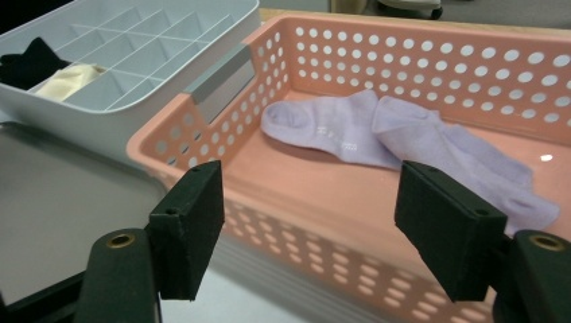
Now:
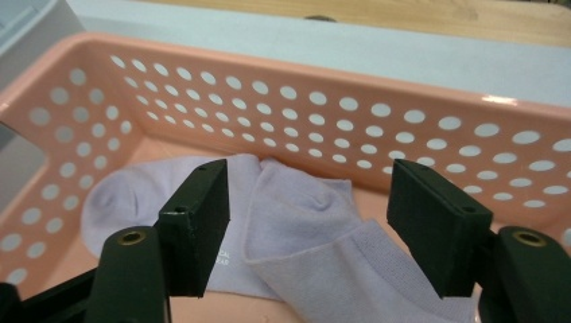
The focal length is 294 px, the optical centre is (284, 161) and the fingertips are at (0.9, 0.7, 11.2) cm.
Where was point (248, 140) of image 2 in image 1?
[367, 87]
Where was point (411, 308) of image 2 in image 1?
[485, 169]
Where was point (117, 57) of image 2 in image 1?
[301, 27]
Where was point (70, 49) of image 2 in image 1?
[278, 21]
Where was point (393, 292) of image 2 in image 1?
[472, 158]
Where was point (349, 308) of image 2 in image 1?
[443, 162]
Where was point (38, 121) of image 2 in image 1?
[259, 54]
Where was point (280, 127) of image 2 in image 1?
[395, 73]
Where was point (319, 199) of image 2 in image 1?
[420, 113]
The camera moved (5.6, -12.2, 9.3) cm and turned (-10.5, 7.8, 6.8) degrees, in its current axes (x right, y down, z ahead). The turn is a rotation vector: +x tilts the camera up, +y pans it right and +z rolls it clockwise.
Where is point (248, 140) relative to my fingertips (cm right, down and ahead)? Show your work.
Same point in image 1: (367, 87)
Lens distortion: small
With the camera's turn undone = (367, 87) rotated by (10.5, -7.8, -6.8) degrees = (316, 22)
Parallax in y = 22 - 140 = -118 px
Pixels from centre = 22 - 161 = -139 px
Depth = (focal length * move down - pixels from centre * move ahead) / parallax = (294 * (-12.2) - (-139) * 9.3) / (-118) = (-3586.8 - (-1292.7)) / (-118) = -2294.1 / (-118) = 19.4 cm
Right of the camera = (x - centre x) * depth / focal length = (248 - 284) * 19.4 / 294 = -2.4 cm
Down from the camera = (y - centre y) * depth / focal length = (140 - 161) * 19.4 / 294 = -1.4 cm
From the fingertips = (right, down, depth) - fingertips = (-2.4, -1.4, 19.4) - (0.9, 0.7, 11.2) = (-3.3, -2.1, 8.2) cm
Would the fingertips close on that exact spot? no
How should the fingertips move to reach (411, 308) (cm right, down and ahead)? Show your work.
Same point in image 1: (485, 169)
Lens distortion: small
With the camera's turn undone = (485, 169) rotated by (10.5, -7.8, -6.8) degrees = (430, 96)
Parallax in y = 96 - 308 = -212 px
Pixels from centre = 96 - 161 = -65 px
Depth = (focal length * move down - pixels from centre * move ahead) / parallax = (294 * (-12.2) - (-65) * 9.3) / (-212) = (-3586.8 - (-604.5)) / (-212) = -2982.3 / (-212) = 14.1 cm
Right of the camera ~ 6.1 cm
Down from the camera ~ 7.2 cm
From the fingertips = (right, down, depth) - fingertips = (6.1, 7.2, 14.1) - (0.9, 0.7, 11.2) = (5.2, 6.5, 2.9) cm
Would the fingertips close on that exact spot? no
